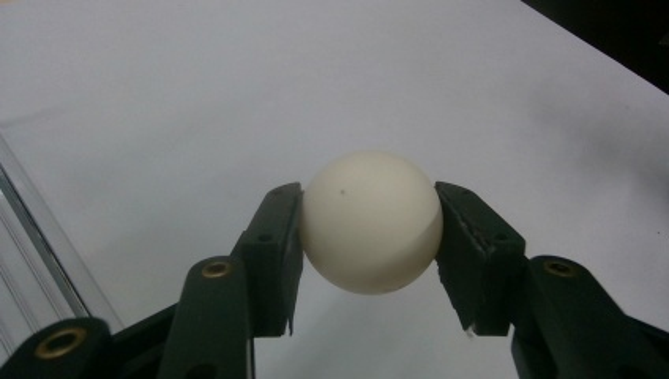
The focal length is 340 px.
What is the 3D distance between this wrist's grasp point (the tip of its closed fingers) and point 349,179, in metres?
0.042

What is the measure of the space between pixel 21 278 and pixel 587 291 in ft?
0.742

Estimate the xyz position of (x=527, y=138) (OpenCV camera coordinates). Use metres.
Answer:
(0.178, -0.048, 0.315)

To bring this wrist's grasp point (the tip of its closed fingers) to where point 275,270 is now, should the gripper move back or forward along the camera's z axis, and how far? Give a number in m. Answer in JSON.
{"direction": "back", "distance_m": 0.041}

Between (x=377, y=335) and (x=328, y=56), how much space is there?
0.238 m

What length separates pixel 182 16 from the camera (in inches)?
11.59

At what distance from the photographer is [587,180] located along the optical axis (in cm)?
30.3

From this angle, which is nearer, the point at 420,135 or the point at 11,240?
the point at 11,240

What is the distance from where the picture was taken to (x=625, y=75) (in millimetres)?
419

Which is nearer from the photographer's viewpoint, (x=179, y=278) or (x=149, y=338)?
(x=149, y=338)

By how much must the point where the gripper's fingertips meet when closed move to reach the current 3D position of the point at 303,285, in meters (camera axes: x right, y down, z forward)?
(-0.027, 0.047, 0.084)

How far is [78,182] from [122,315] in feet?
0.281

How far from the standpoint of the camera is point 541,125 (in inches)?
12.95

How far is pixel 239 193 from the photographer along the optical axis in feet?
0.720

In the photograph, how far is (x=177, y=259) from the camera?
189 mm

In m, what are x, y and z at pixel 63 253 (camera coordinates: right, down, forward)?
(-0.141, 0.033, 0.176)

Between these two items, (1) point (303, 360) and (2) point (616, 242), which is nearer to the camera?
(1) point (303, 360)

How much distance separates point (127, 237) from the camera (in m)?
0.189

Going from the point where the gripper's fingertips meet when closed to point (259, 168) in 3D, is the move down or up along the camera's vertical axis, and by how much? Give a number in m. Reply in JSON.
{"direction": "up", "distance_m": 0.022}

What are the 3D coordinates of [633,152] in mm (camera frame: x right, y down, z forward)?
(299, -38, 340)

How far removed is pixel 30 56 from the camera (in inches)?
9.35

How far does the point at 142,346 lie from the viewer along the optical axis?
0.206 ft

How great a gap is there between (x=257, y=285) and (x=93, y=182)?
0.181 m

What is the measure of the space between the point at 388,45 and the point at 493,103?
0.117 m

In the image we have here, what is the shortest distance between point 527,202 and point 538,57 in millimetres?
220

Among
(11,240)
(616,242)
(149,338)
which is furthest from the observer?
(616,242)

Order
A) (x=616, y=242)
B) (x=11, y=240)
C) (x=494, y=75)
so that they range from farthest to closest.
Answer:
1. (x=494, y=75)
2. (x=616, y=242)
3. (x=11, y=240)
